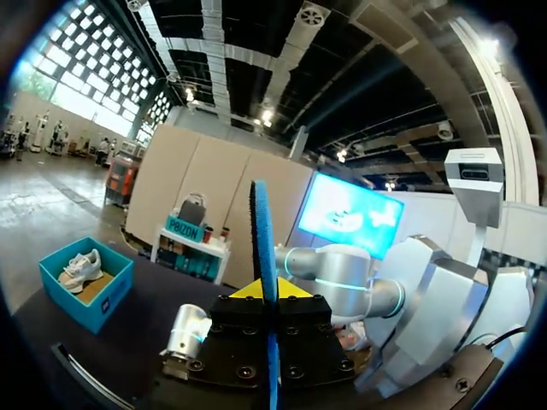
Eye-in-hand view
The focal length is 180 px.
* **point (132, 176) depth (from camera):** 3.2 m
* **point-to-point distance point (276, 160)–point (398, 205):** 1.5 m
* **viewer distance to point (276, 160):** 2.2 m
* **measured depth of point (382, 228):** 1.6 m
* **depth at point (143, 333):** 0.4 m
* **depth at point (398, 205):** 1.5 m
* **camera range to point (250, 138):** 7.5 m
